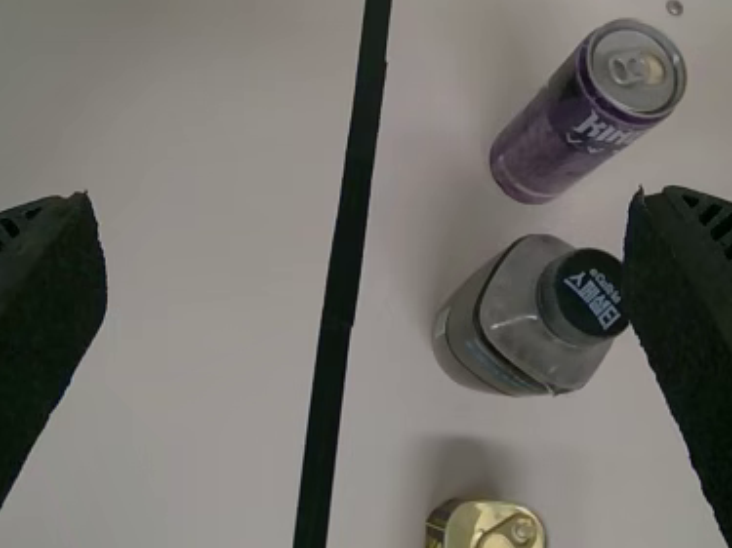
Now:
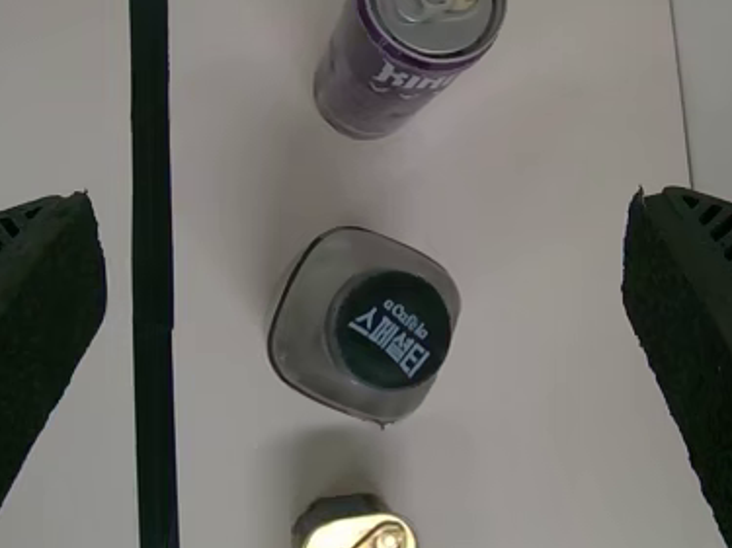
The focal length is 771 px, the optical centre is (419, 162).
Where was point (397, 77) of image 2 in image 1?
[595, 127]
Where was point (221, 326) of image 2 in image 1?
[391, 333]
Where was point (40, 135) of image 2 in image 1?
[276, 154]
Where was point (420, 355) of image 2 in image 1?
[613, 315]
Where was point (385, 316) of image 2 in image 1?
[590, 280]
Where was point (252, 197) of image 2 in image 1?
[430, 233]
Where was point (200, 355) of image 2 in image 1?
[371, 354]
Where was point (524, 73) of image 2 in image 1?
[656, 176]
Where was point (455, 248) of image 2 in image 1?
hidden
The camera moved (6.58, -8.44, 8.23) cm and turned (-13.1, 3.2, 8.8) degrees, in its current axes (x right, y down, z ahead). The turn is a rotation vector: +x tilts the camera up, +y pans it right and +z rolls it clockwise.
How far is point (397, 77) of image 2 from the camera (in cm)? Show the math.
In image 1: (595, 127)
Lens distortion: small
Corrected for the turn = (595, 127) rotated by (13.1, -3.2, -8.8) degrees = (535, -77)
Disparity in y = -77 - 77 = -154 px
Pixels from centre = -77 - 162 = -239 px
Depth = (focal length * move down - pixels from centre * move ahead) / disparity = (771 * (-8.44) - (-239) * 8.23) / (-154) = (-6507.24 - (-1966.97)) / (-154) = -4540.27 / (-154) = 29.5 cm
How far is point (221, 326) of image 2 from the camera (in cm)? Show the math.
In image 1: (391, 333)
Lens distortion: small
Corrected for the turn = (391, 333) rotated by (13.1, -3.2, -8.8) degrees = (362, 160)
Disparity in y = 160 - 326 = -166 px
Pixels from centre = 160 - 162 = -2 px
Depth = (focal length * move down - pixels from centre * move ahead) / disparity = (771 * (-8.44) - (-2) * 8.23) / (-166) = (-6507.24 - (-16.46)) / (-166) = -6490.78 / (-166) = 39.1 cm
